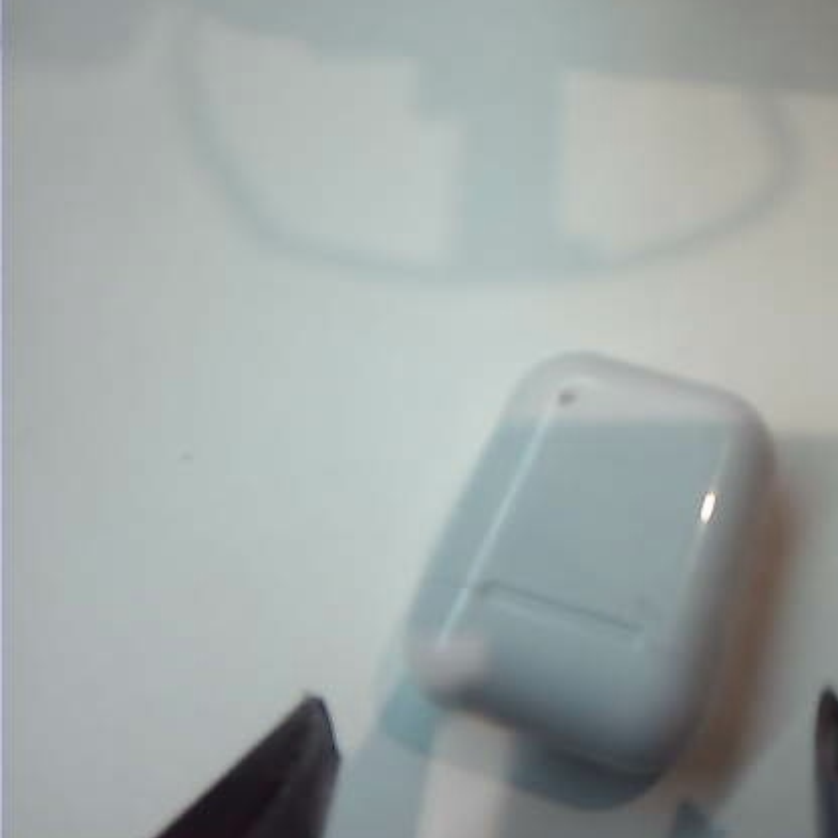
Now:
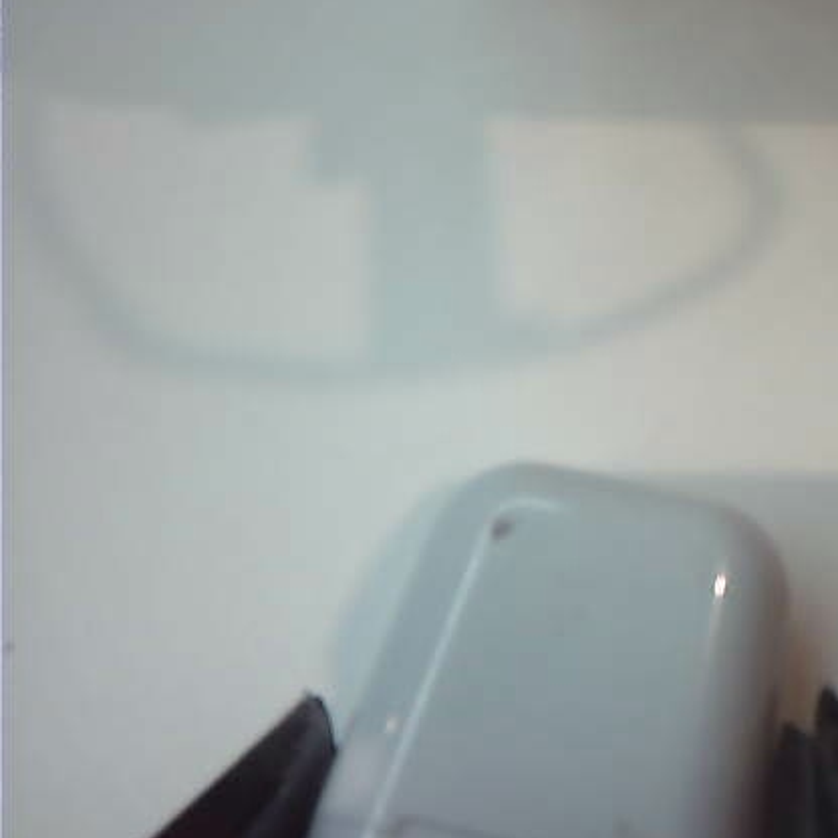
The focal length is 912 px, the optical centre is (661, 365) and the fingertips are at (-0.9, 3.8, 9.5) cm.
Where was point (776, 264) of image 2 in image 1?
[794, 218]
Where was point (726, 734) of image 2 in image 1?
[723, 557]
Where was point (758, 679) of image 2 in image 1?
[748, 517]
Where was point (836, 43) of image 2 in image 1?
out of view
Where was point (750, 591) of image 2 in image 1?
[747, 455]
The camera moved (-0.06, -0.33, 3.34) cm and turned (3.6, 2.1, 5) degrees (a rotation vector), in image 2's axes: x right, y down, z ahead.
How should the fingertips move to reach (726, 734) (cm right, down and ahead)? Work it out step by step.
Same point in image 1: (723, 557)
Lens distortion: small
Without the rotation = (723, 557) rotated by (-3.6, -2.1, -5) degrees = (709, 612)
Parallax in y = 612 - 734 = -122 px
Pixels from centre = 612 - 365 = 247 px
Depth = (focal length * move down - pixels from centre * move ahead) / parallax = (912 * (-0.33) - 247 * 3.34) / (-122) = (-300.96 - 824.98) / (-122) = -1125.94 / (-122) = 9.2 cm
Right of the camera = (x - centre x) * depth / focal length = (726 - 661) * 9.2 / 912 = 0.7 cm
Down from the camera = (y - centre y) * depth / focal length = (734 - 365) * 9.2 / 912 = 3.7 cm
Offset = (right, down, depth) - fingertips = (0.7, 3.7, 9.2) - (-0.9, 3.8, 9.5) = (1.6, -0.1, -0.3) cm
Between the fingers? yes
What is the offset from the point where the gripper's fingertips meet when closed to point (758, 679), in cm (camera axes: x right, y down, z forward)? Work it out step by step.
Same point in image 1: (748, 517)
Lens distortion: small
Without the rotation = (748, 517) rotated by (-3.6, -2.1, -5) degrees = (731, 569)
Parallax in y = 569 - 679 = -110 px
Pixels from centre = 569 - 365 = 204 px
Depth = (focal length * move down - pixels from centre * move ahead) / parallax = (912 * (-0.33) - 204 * 3.34) / (-110) = (-300.96 - 681.36) / (-110) = -982.32 / (-110) = 8.9 cm
Right of the camera = (x - centre x) * depth / focal length = (758 - 661) * 8.9 / 912 = 0.9 cm
Down from the camera = (y - centre y) * depth / focal length = (679 - 365) * 8.9 / 912 = 3.1 cm
Offset = (right, down, depth) - fingertips = (0.9, 3.1, 8.9) - (-0.9, 3.8, 9.5) = (1.8, -0.7, -0.6) cm
Between the fingers? yes
